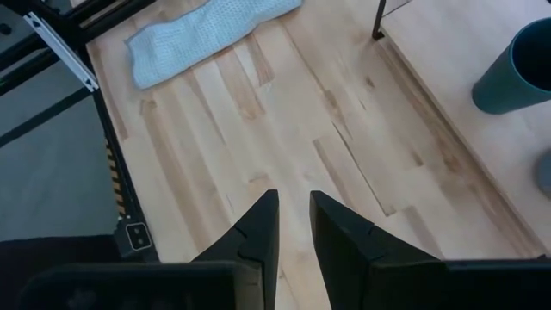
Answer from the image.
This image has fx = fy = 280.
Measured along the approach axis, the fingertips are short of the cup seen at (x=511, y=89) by 207 mm.
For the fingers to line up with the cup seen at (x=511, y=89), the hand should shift 244 mm right.
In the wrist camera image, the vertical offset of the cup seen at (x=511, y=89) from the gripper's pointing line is 17 mm up.
